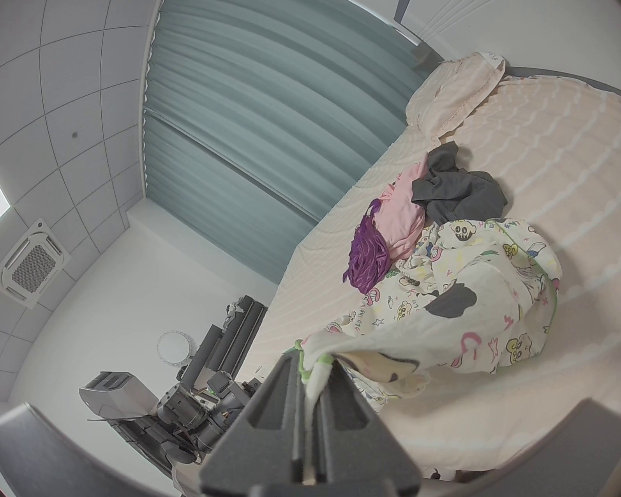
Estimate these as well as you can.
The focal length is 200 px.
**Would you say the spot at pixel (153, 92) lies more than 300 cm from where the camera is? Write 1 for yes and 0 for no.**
0

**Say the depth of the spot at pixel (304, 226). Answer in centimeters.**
Approximately 223.7 cm.

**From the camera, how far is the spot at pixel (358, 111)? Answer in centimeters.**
The camera is 131.7 cm from the spot at pixel (358, 111).

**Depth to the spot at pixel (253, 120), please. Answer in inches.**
Around 61.8 in.

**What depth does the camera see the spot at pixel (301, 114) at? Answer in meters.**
The depth is 1.440 m.

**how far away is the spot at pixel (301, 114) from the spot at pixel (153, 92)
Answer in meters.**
Roughly 1.792 m.

